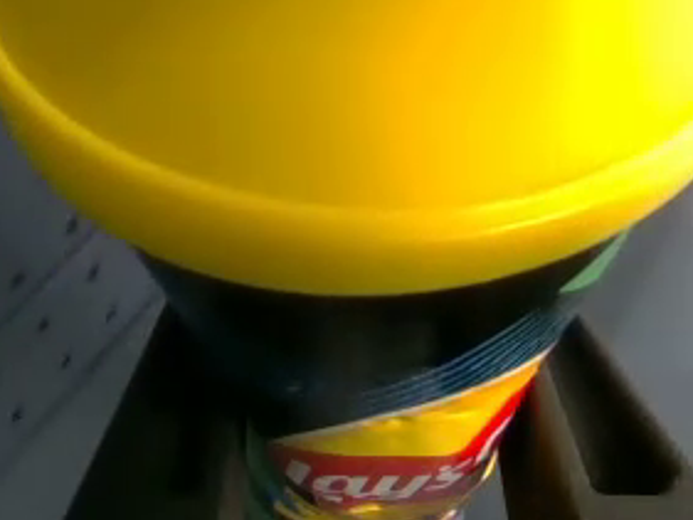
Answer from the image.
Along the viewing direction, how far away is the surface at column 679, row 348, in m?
Somewhere near 0.287 m.
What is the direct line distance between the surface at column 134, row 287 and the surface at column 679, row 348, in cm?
Looks like 20.3 cm.
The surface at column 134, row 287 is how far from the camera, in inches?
Somewhere near 12.3 in.
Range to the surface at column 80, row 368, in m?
I'd estimate 0.301 m.
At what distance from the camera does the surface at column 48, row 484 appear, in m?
Around 0.276 m.
